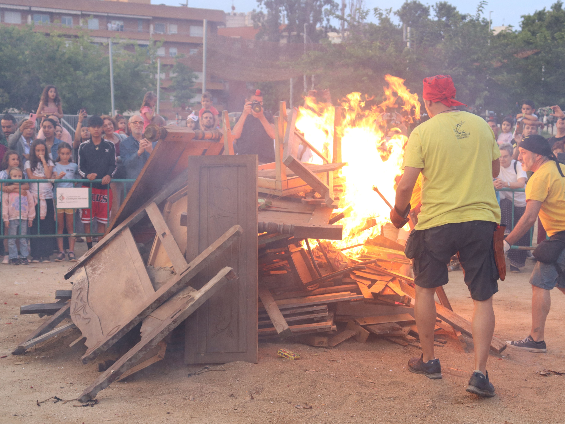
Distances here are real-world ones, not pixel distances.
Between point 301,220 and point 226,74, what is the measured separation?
27.2 meters

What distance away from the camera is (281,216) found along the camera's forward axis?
502 centimetres

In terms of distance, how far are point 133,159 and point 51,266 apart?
7.04 feet

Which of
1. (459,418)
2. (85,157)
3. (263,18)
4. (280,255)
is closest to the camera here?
(459,418)

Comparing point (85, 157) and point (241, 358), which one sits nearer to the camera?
point (241, 358)

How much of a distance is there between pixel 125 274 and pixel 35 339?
958mm

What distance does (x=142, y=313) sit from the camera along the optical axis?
158 inches

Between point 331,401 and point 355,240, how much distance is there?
286cm

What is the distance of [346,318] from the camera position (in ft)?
16.3

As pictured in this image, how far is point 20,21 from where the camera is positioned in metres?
60.6

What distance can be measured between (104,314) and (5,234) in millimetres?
5034

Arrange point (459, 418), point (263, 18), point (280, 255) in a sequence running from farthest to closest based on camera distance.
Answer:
point (263, 18) → point (280, 255) → point (459, 418)

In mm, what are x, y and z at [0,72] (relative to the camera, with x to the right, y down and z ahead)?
(-17441, -8626, 31859)

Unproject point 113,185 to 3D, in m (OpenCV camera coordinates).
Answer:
(-2.84, -0.44, 8.68)

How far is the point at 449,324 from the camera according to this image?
4970 mm

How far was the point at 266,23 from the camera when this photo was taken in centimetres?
6200

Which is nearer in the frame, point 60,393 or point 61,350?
point 60,393

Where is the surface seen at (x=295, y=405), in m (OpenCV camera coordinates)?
(0.09, 1.32, 3.53)

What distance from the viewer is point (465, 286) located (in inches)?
292

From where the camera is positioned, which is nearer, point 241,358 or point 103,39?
point 241,358

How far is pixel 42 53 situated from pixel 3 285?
31215 millimetres

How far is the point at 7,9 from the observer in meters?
59.7

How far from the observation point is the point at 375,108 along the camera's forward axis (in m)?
8.53
